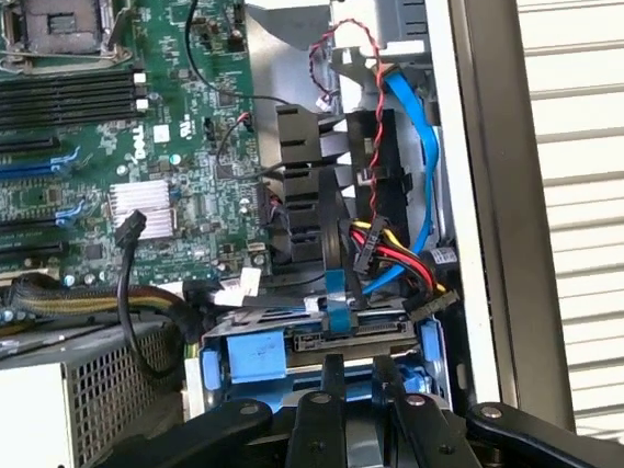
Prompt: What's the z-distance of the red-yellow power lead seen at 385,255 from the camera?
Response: 170 mm or so.

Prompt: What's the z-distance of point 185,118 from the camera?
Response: 353 mm or so.

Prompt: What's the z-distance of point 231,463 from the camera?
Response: 93 mm or so.

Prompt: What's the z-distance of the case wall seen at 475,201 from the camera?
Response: 196 mm or so.

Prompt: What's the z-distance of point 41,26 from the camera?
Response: 355 mm or so.

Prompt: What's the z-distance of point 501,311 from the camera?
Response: 191 mm or so.

